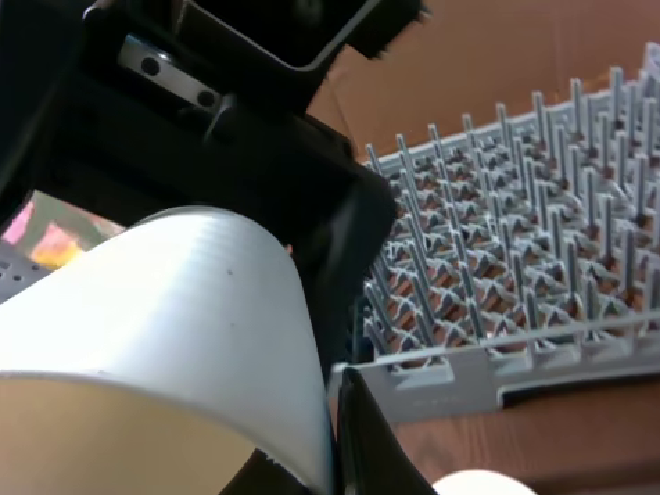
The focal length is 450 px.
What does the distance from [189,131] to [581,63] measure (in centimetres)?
83.6

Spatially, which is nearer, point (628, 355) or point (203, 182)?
point (203, 182)

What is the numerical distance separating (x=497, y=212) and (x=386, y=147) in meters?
0.32

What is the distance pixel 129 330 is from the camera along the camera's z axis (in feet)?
0.22

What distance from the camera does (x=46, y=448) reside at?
0.10m

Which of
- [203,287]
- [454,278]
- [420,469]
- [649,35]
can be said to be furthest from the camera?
[649,35]

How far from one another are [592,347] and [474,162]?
1.337 ft

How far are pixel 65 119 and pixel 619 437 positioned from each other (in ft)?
1.54

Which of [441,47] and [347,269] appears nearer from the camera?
[347,269]

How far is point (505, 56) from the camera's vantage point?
0.77 meters

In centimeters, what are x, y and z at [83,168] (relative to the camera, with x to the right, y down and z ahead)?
(-8.3, -2.7, 14.9)

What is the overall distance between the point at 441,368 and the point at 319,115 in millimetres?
563

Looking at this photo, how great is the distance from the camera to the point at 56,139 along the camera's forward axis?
143 mm

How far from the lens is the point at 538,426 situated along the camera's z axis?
42.7cm

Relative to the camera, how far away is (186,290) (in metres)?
0.08

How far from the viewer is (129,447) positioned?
0.342 feet

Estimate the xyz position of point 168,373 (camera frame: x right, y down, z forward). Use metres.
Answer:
(-0.022, 0.017, 0.062)

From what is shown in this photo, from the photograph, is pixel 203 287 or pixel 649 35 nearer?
pixel 203 287

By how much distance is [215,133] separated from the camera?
0.479ft

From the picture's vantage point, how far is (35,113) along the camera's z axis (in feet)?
0.34

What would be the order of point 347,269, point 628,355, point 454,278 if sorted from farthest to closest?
point 454,278 → point 628,355 → point 347,269

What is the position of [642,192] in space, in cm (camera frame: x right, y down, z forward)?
(38.1, -6.8, 55.3)

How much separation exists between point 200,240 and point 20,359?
51 millimetres
